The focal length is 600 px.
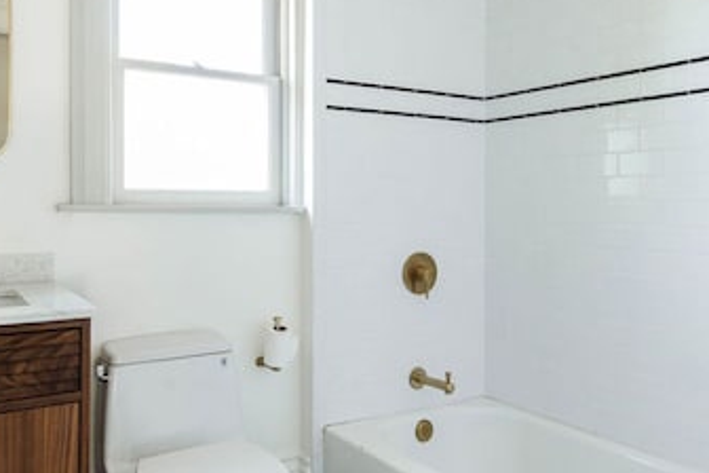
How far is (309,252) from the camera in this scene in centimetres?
222

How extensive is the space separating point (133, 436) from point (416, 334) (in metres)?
1.20

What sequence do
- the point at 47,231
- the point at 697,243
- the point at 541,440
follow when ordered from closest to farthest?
1. the point at 47,231
2. the point at 697,243
3. the point at 541,440

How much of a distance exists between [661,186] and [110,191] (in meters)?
1.83

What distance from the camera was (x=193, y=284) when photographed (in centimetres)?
201

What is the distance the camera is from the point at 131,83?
1.93m

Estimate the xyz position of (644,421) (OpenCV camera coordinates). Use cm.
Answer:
(96, 62, 224)

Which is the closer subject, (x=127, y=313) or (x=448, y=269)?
(x=127, y=313)

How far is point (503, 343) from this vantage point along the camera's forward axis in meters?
2.69

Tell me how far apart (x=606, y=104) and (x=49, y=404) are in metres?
2.05

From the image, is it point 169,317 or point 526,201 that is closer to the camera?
point 169,317

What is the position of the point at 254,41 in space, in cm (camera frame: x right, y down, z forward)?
(-39, -75, 224)

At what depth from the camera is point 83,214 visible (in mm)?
1786

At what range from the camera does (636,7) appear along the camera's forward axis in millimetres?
2187

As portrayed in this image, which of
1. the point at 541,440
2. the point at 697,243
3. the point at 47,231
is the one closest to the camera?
the point at 47,231

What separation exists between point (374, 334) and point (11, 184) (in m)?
1.41

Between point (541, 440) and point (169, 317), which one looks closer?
point (169, 317)

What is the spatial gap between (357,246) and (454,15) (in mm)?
1085

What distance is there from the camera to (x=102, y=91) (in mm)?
1779

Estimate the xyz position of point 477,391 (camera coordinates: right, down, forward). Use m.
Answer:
(0.51, 0.66, 2.75)

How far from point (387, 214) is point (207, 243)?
29.1 inches

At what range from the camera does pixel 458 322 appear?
8.78 feet

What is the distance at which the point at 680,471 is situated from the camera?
6.82 feet
